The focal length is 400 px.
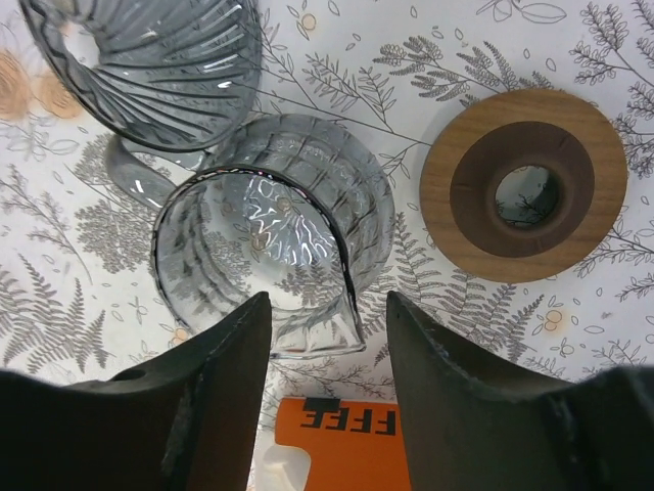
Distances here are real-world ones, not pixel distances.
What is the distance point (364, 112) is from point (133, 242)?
0.168 metres

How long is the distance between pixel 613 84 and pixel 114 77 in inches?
10.35

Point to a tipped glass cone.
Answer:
(271, 246)

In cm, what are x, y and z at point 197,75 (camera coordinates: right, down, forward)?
(-7.4, -9.7, 22.0)

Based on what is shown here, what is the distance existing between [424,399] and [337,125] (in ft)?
0.545

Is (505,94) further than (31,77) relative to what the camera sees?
No

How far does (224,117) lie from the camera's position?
225 mm

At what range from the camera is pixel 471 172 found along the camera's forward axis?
0.662 feet

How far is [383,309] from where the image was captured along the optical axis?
24.8 cm

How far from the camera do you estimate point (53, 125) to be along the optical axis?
241 millimetres

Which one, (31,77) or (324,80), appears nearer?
(324,80)

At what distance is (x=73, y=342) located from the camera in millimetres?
291

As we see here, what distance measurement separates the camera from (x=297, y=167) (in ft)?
0.511

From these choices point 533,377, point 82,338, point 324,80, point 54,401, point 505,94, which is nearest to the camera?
point 54,401

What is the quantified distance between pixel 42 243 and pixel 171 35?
16.6 centimetres

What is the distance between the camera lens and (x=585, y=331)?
0.770 ft

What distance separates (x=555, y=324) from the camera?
23.6cm

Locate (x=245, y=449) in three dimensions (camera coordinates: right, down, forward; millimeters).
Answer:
(-22, 52, 104)
